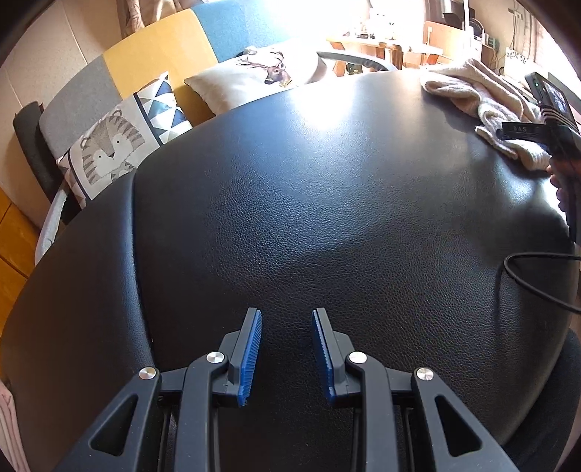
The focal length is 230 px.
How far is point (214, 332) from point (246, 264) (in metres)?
0.054

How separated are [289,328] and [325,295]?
30mm

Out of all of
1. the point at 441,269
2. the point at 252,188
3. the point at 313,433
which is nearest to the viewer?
the point at 313,433

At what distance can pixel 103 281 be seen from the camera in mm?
184

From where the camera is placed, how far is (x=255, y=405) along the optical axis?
105 mm

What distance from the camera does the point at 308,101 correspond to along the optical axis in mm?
306

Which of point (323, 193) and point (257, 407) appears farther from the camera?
point (323, 193)

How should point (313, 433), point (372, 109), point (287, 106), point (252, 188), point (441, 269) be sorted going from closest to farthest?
point (313, 433)
point (441, 269)
point (252, 188)
point (372, 109)
point (287, 106)

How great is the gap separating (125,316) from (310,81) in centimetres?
86.2

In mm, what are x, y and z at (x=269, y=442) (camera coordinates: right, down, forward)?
(-11, 118, 89)

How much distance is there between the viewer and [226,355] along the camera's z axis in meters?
0.079

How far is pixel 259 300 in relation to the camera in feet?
0.471

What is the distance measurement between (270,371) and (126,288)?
16.0 cm

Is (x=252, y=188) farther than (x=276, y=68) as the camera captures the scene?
No

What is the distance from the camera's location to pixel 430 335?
108mm

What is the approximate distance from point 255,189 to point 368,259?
0.390 feet

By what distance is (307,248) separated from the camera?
0.522ft

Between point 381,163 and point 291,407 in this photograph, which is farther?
point 381,163

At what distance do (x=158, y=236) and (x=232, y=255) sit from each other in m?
0.095

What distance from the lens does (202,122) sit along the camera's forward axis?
2.367 ft

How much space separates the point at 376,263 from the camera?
0.468 feet

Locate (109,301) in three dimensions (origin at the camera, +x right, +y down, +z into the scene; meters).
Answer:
(-0.181, 0.062, 0.167)

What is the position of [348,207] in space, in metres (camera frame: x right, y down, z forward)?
(0.046, -0.023, 0.174)
